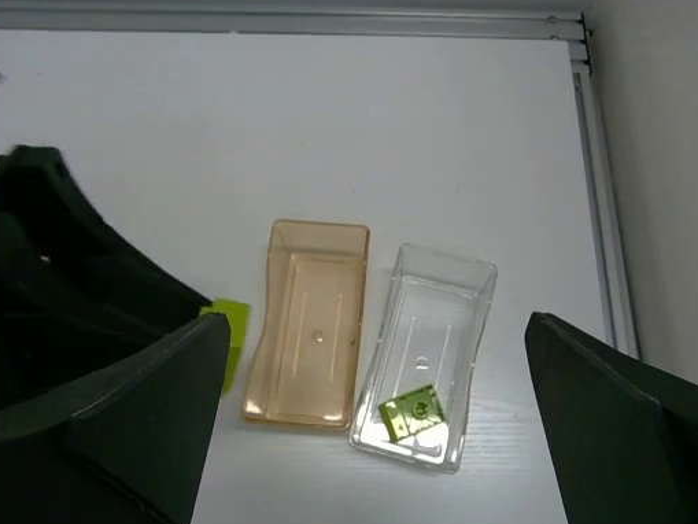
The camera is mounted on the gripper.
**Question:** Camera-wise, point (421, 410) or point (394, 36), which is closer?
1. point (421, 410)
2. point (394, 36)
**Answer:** 1. point (421, 410)

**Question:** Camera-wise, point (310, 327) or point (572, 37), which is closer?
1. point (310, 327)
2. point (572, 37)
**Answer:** 1. point (310, 327)

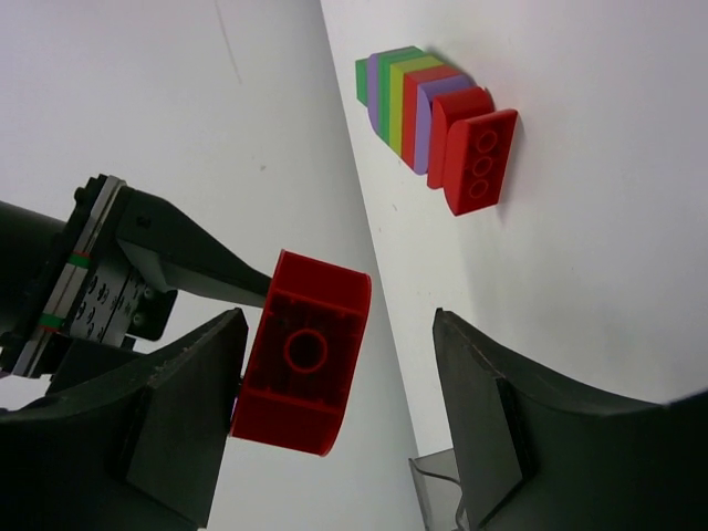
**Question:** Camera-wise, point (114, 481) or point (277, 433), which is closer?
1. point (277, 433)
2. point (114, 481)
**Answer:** 2. point (114, 481)

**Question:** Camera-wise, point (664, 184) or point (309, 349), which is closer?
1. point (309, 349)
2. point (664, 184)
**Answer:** 1. point (309, 349)

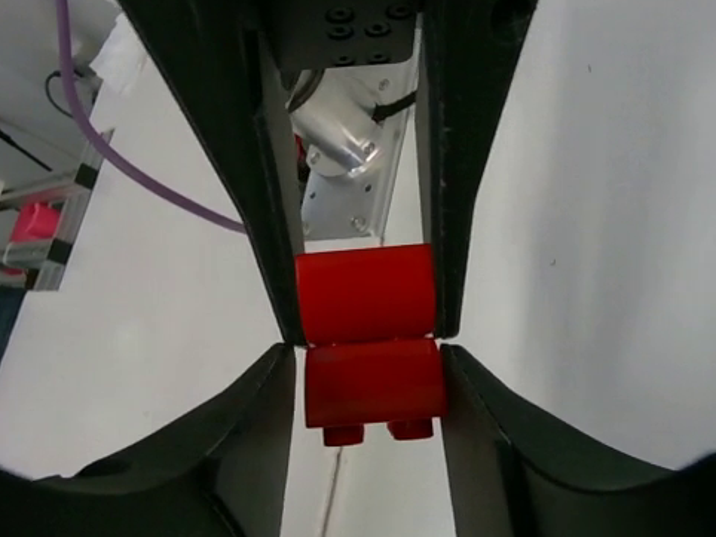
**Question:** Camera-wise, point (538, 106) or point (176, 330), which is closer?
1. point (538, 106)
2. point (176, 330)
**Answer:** 1. point (538, 106)

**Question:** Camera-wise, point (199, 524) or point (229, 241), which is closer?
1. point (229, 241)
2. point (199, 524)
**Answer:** 2. point (199, 524)

